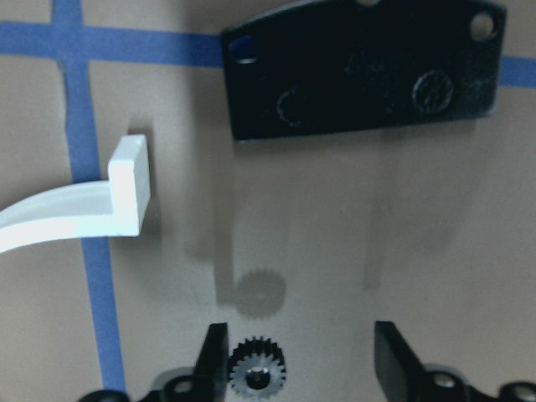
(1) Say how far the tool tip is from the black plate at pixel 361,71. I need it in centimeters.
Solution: 10.7 centimeters.
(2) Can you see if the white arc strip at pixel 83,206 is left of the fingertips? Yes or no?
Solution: Yes.
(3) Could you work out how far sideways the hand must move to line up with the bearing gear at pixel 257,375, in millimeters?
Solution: Left 17 millimeters.
